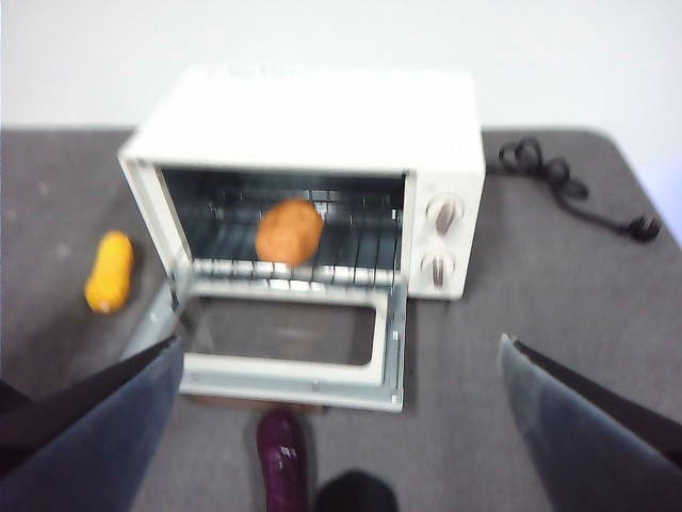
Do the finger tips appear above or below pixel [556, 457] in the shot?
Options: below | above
above
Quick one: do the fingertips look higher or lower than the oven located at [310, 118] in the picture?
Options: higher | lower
lower
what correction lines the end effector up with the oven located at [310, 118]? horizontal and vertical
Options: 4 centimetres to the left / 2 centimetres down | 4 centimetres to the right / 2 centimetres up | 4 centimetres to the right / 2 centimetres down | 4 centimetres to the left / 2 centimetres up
4 centimetres to the left / 2 centimetres up
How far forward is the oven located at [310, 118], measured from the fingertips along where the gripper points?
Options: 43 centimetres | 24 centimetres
43 centimetres
